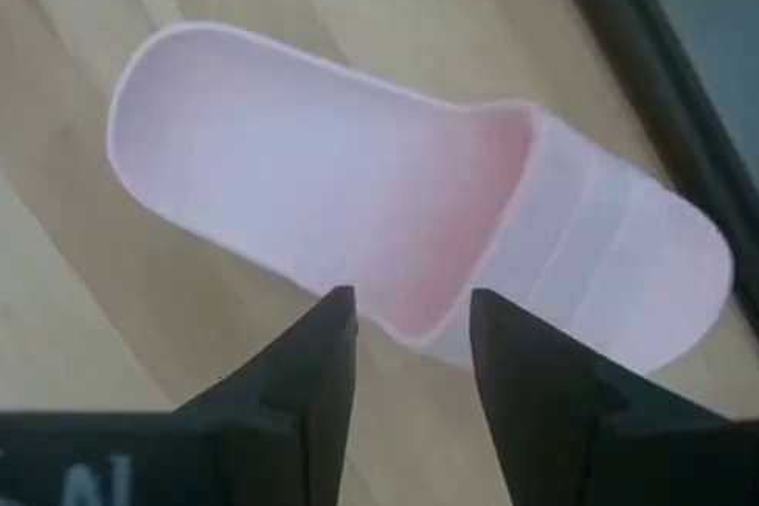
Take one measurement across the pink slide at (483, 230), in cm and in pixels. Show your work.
Real size ≈ 24.5 cm
Opposite edges: (108, 135), (726, 292)
Size in pixels = √((726 - 108)² + (292 - 135)²) = 638 px
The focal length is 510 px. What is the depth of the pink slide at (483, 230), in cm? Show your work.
Depth = focal length × real size / size in pixels = 510 × 24.5 / 638 = 19.6 cm
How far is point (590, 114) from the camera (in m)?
0.22
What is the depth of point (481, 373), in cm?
10.0
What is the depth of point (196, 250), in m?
0.21
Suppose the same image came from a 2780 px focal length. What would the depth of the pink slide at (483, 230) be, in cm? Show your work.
Depth = focal length × real size / size in pixels = 2780 × 24.5 / 638 = 106.8 cm
